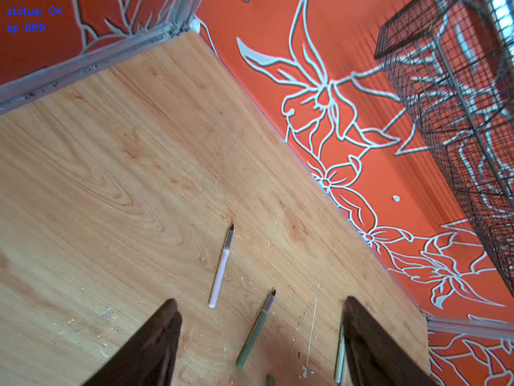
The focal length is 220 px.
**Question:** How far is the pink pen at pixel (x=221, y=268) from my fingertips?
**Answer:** 26.2 centimetres

